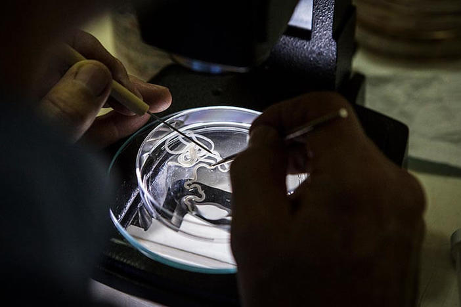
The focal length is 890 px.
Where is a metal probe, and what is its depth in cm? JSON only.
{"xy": [126, 95], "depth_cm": 43.8}
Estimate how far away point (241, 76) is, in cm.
51.0
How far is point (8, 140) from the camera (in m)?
0.346
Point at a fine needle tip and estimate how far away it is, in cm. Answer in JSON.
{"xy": [180, 132], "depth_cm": 46.2}
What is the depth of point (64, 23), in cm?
30.1
